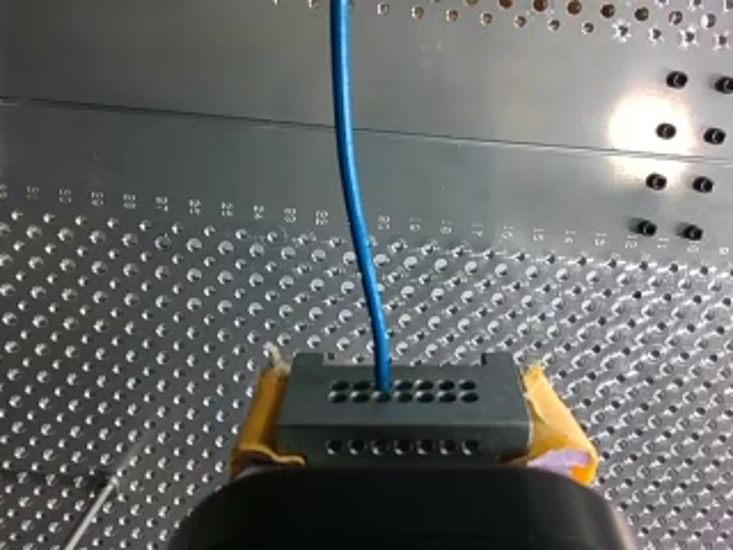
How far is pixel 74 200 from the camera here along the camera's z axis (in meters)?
0.441

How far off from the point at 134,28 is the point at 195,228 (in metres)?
0.120

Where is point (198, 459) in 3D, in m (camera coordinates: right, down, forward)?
(-0.119, 0.131, 0.490)

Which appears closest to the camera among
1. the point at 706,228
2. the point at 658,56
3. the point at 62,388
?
the point at 658,56

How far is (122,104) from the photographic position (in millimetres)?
424

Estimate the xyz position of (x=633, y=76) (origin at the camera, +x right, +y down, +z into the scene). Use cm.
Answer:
(15.9, -11.8, 41.1)

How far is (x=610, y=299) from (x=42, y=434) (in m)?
0.399

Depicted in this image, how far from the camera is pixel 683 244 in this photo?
1.439 feet

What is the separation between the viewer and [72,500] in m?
0.502

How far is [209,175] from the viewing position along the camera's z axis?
0.434 meters

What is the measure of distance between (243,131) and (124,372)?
0.600 feet

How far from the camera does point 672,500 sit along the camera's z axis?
49.2 centimetres

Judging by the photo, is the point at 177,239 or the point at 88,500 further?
the point at 88,500

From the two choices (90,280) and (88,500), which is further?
(88,500)

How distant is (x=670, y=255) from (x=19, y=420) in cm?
45.2

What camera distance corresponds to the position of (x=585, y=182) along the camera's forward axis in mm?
429

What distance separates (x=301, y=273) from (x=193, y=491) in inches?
7.24

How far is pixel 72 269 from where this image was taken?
453 millimetres

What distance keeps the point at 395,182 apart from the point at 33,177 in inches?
8.80

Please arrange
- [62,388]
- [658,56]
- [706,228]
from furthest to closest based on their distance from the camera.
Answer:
[62,388] → [706,228] → [658,56]

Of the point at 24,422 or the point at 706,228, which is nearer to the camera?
the point at 706,228

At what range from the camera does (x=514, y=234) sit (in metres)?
0.440

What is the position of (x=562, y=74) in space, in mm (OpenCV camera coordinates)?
(117, -119, 411)
